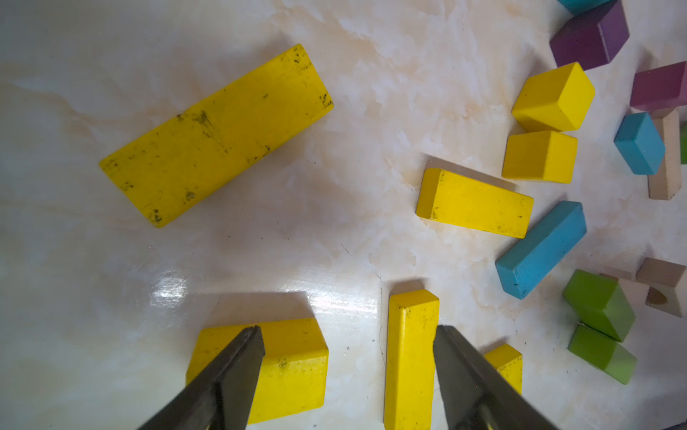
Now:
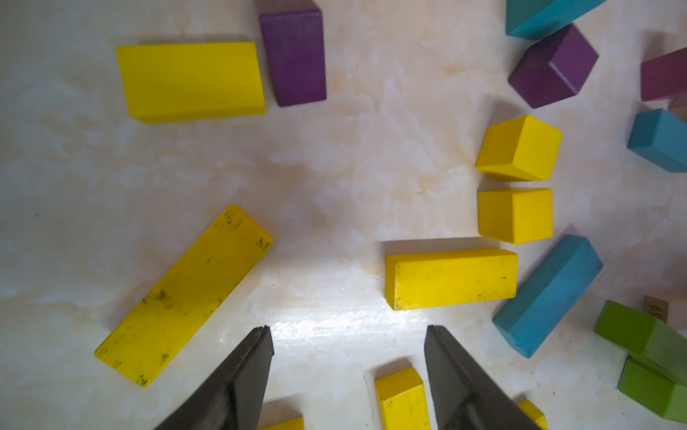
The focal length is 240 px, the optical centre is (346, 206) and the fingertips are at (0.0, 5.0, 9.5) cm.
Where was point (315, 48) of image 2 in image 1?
out of view
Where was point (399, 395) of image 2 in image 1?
[418, 306]
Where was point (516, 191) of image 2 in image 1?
[552, 131]
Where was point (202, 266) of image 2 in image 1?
[256, 101]
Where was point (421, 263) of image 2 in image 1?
[462, 178]
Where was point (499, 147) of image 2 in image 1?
[541, 91]
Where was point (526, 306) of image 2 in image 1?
[529, 250]
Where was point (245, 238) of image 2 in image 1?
[309, 86]
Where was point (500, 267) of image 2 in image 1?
[519, 206]
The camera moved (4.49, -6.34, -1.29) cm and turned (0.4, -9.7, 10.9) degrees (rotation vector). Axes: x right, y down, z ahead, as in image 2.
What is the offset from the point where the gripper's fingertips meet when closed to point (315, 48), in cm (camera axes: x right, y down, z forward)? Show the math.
Same point in image 1: out of view, so can't triangulate
Depth ≈ 12.1 cm
Right of the camera ≈ -1.6 cm
Down from the camera ≈ -7.4 cm
From the fingertips = (right, down, depth) − fingertips = (-1.6, -7.4, 12.1) − (0.0, 5.0, 9.5) = (-1.6, -12.4, 2.6) cm
Between the fingers? no
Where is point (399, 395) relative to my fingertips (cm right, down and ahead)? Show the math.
Same point in image 1: (418, 306)
Lens distortion: small
Corrected for the turn = (418, 306) rotated by (-0.4, 9.7, -10.9) degrees = (485, 295)
Disparity in y = 295 − 395 = -100 px
Pixels from centre = 295 − 206 = 89 px
Depth = (focal length × move down − pixels from centre × move ahead) / disparity = (240 × (-6.34) − 89 × (-1.29)) / (-100) = (-1521.6 − (-114.81)) / (-100) = -1406.79 / (-100) = 14.1 cm
Right of the camera ≈ 3.1 cm
Down from the camera ≈ 10.5 cm
From the fingertips = (right, down, depth) − fingertips = (3.1, 10.5, 14.1) − (0.0, 5.0, 9.5) = (3.1, 5.5, 4.6) cm
Between the fingers? no
